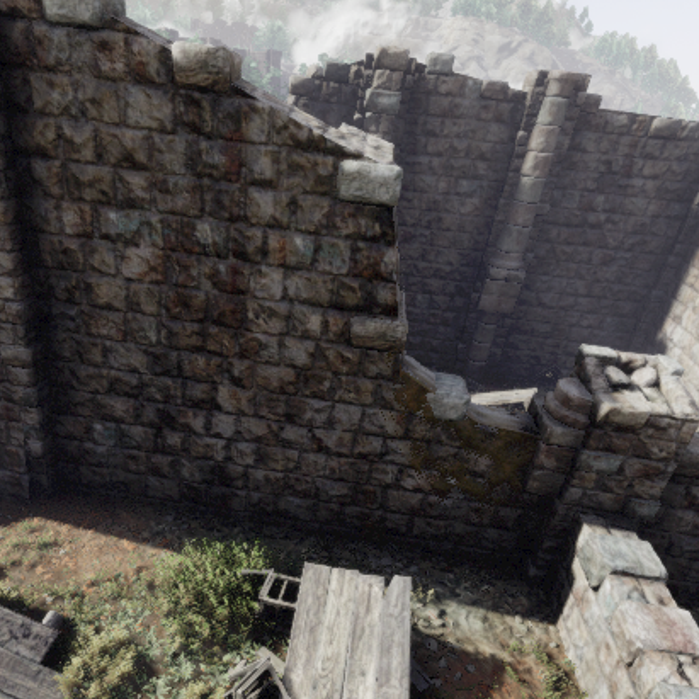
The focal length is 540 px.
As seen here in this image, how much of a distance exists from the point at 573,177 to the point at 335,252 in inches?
430

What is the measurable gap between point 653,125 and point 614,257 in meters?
3.37

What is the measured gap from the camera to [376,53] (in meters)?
13.7

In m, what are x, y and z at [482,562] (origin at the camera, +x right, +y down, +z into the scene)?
(2.21, 3.58, 8.88)

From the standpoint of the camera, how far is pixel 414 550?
9.04m

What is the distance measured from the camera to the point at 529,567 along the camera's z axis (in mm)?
8678

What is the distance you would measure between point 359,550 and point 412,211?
10.4m

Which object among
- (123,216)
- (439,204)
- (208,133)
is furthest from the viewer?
(439,204)

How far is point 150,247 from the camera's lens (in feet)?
24.0

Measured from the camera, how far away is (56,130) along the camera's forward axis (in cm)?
682

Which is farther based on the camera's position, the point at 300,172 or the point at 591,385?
the point at 591,385

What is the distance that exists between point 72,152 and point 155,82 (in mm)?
1397

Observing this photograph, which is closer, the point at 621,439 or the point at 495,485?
the point at 621,439

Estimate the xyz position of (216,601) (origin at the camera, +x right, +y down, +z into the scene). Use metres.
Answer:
(-1.76, 3.35, 6.83)

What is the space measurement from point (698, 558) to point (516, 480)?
337cm

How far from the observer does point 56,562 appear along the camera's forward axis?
24.5 ft

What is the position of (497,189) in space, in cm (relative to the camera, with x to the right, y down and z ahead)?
(405, -432, 1581)

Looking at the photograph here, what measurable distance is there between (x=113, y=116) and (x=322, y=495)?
6.06m

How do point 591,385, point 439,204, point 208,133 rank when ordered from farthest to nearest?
1. point 439,204
2. point 591,385
3. point 208,133

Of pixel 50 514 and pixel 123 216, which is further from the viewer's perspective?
pixel 50 514

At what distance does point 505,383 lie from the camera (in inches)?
687

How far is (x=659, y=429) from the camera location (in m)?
7.50

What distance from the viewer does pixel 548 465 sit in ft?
26.4
